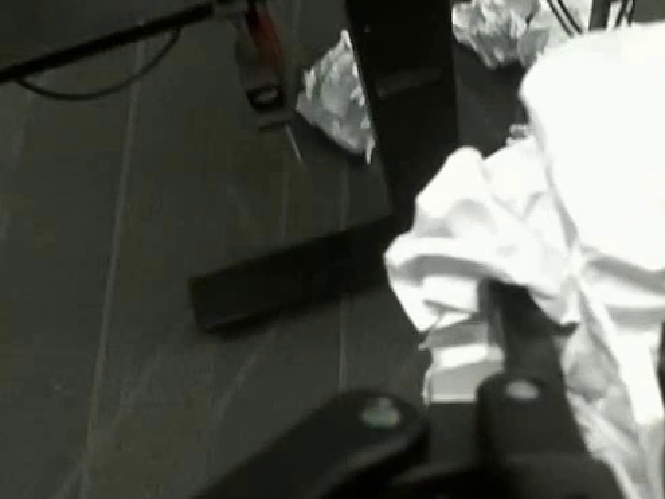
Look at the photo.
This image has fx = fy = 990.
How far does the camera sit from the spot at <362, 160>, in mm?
about 1296 mm
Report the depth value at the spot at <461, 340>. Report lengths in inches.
about 6.3 in
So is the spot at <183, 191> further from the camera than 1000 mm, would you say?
yep
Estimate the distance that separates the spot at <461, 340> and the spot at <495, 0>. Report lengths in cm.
about 124.8 cm
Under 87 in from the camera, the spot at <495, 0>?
yep
